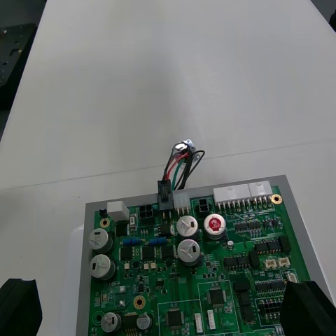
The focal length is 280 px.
<question>So how far away from us is the surface at x=131, y=120 in this picture?
A) 32.2 centimeters
B) 81.5 centimeters
C) 51.2 centimeters</question>
<answer>C) 51.2 centimeters</answer>
<question>Can you tell me whether the surface at x=115, y=148 or the surface at x=143, y=312 is closer to the camera?
A) the surface at x=143, y=312
B) the surface at x=115, y=148</question>
<answer>A) the surface at x=143, y=312</answer>
<question>Could you tell me how far apart the black plug at pixel x=164, y=196 and the surface at x=157, y=87 really are?
A) 35.6 centimeters
B) 71.9 centimeters</question>
<answer>A) 35.6 centimeters</answer>
<question>Looking at this photo, what's the depth of the black plug at pixel x=164, y=196?
A) 15.0 centimeters
B) 25.0 centimeters</question>
<answer>B) 25.0 centimeters</answer>
<question>whats closer to the camera the surface at x=157, y=87 or the surface at x=85, y=161
A) the surface at x=157, y=87
B) the surface at x=85, y=161</question>
<answer>B) the surface at x=85, y=161</answer>
